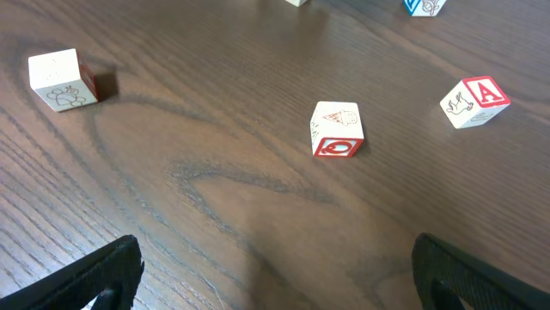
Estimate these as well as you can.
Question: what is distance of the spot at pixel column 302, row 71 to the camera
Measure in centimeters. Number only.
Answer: 25.2

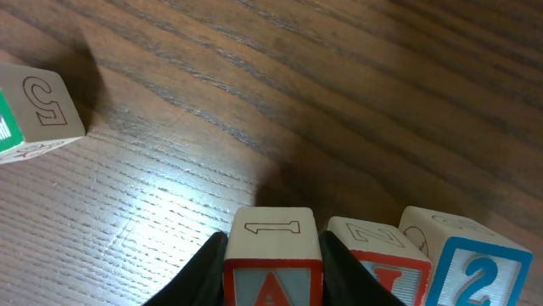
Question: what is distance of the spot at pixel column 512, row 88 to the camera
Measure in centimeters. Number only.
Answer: 11.3

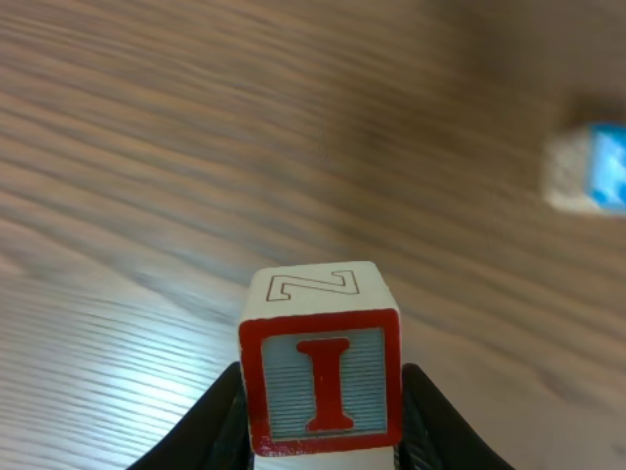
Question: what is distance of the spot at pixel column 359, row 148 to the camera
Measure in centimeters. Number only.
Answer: 19.0

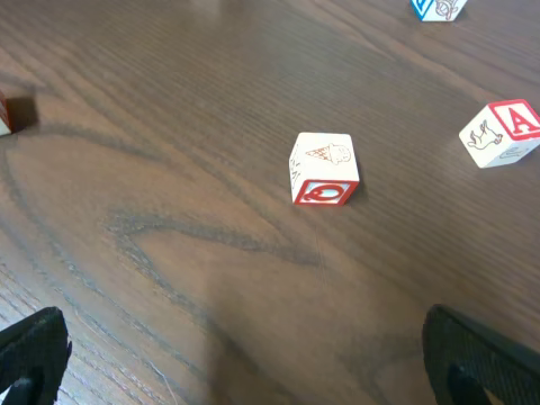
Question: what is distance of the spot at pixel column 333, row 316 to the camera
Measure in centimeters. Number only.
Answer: 18.8

